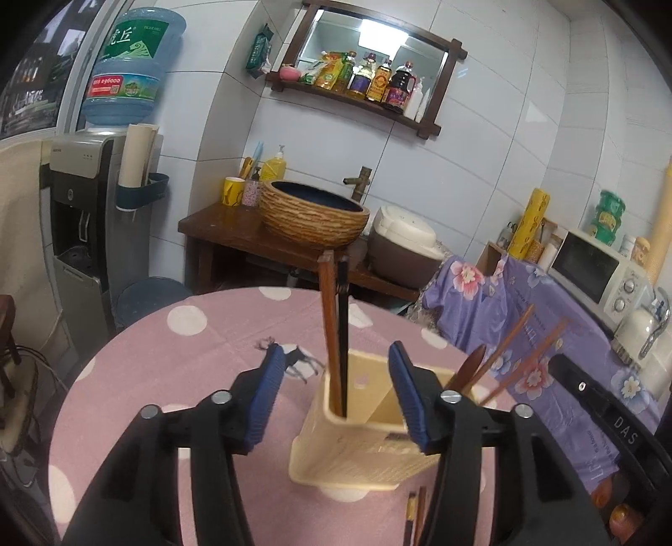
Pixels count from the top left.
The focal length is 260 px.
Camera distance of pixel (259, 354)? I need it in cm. 36.4 cm
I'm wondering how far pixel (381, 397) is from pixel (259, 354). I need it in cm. 21.0 cm
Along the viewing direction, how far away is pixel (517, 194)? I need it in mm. 1061 mm
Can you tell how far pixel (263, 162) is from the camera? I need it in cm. 102.1 cm
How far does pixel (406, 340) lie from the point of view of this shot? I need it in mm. 517 mm
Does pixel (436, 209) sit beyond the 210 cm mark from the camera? No
